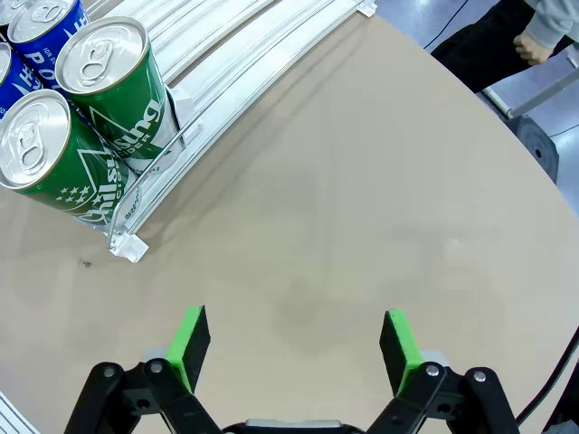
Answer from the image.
| camera depth of the spot at x=524, y=134 | 94.0 cm |
| est. distance the spot at x=514, y=101 to the green cans located at x=64, y=167 | 207.6 cm |
| the green cans located at x=64, y=167 distance from viewpoint | 12.6 cm |
| depth order the spot at x=244, y=360 vs the spot at x=514, y=101 - farther | The spot at x=514, y=101 |
| estimated depth of the spot at x=93, y=183 | 16.0 cm |
| the spot at x=360, y=64 → the spot at x=209, y=395 length | 34.9 cm |
